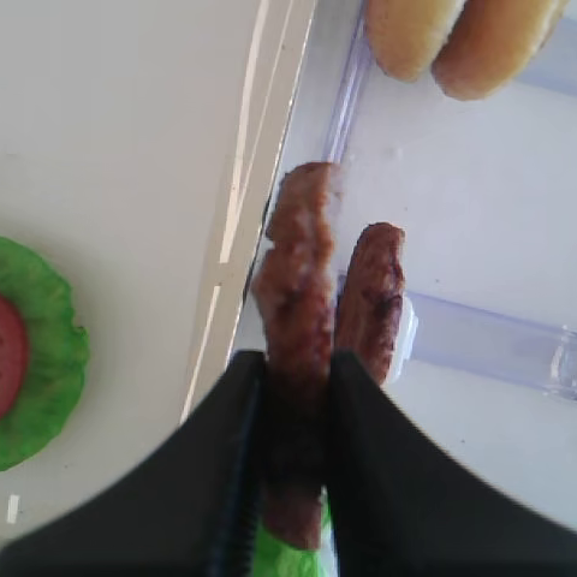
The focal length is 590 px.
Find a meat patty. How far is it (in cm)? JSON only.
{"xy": [293, 287], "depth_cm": 10.6}
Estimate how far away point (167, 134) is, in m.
0.289
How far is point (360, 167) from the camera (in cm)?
29.3
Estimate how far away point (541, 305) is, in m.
0.300
